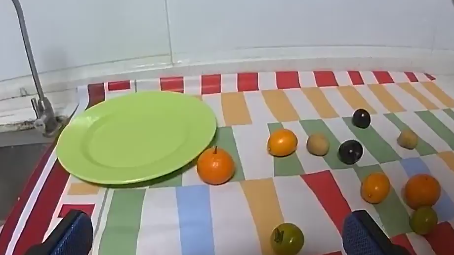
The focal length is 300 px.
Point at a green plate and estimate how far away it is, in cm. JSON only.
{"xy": [137, 136], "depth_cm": 40.5}
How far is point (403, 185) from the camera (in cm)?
30.0
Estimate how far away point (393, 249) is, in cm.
7.8
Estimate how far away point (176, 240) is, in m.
0.26
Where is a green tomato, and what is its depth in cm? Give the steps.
Position in the image: (288, 237)
Endpoints: (274, 252), (299, 227)
Apparent size = √((299 - 274)² + (252 - 227)²) = 35 px
True size ≈ 2.9 cm
Depth = focal length × true size / apparent size = 300 × 2.9 / 35 = 24.9 cm
